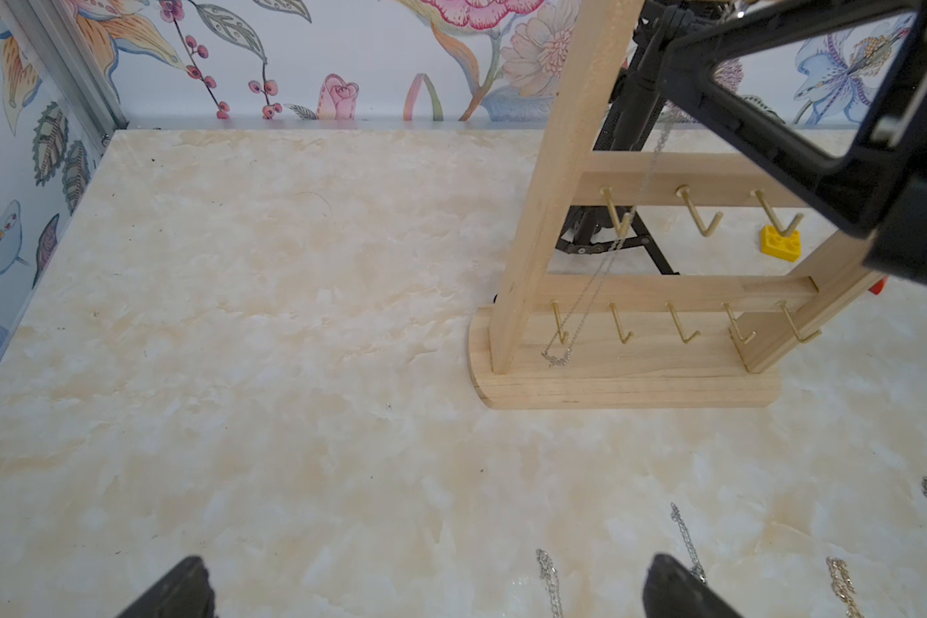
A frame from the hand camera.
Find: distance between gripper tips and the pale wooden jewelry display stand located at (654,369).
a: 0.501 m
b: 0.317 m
b
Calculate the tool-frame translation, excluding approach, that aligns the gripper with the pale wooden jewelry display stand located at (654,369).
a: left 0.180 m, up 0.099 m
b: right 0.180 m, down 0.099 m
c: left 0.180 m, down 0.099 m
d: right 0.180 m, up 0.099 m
b
